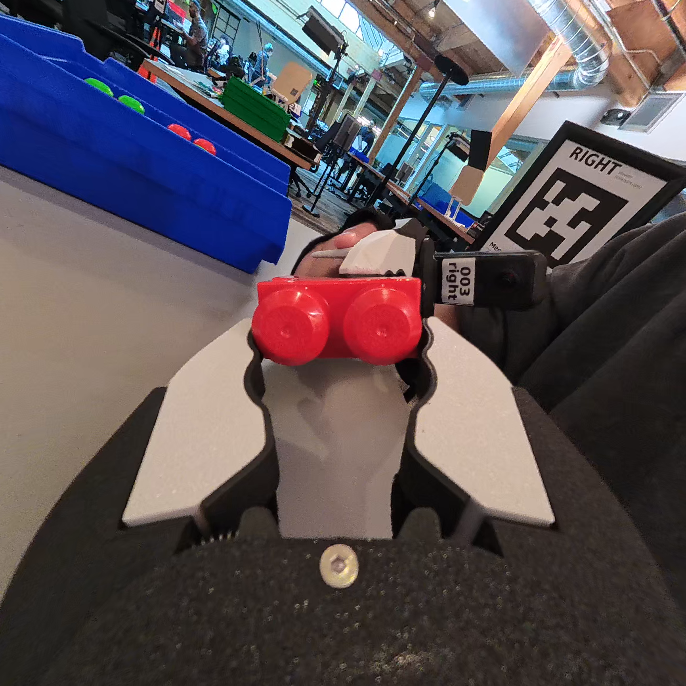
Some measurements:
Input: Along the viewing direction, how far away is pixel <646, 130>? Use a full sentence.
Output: The depth of pixel <646, 130> is 3.452 m.
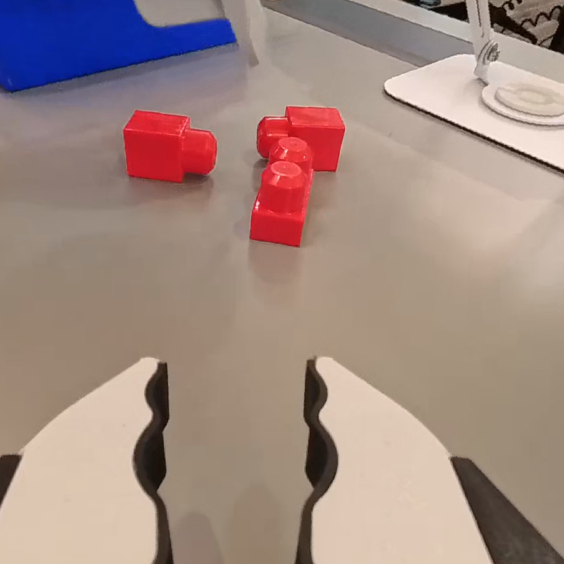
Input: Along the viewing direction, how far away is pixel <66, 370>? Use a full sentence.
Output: The depth of pixel <66, 370> is 0.225 m.
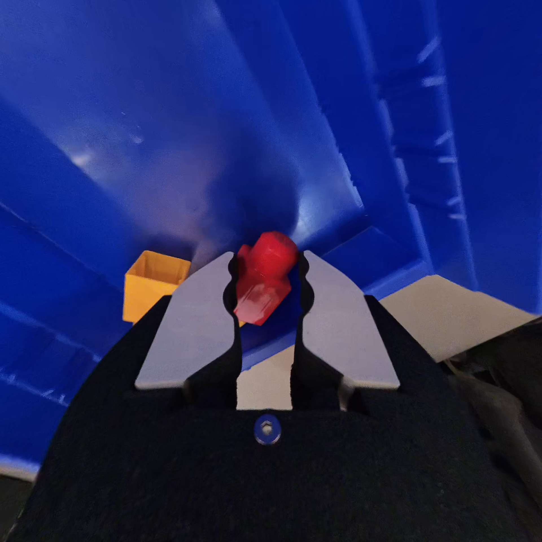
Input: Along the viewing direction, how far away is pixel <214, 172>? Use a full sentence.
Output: The depth of pixel <214, 172> is 0.137 m.
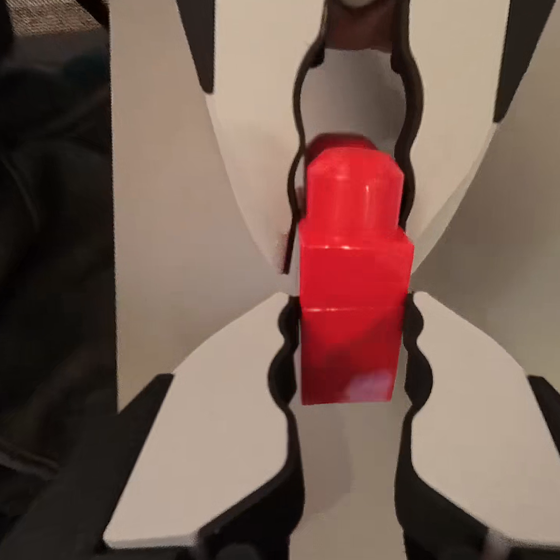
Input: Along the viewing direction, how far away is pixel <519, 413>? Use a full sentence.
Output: The depth of pixel <519, 413> is 0.074 m.
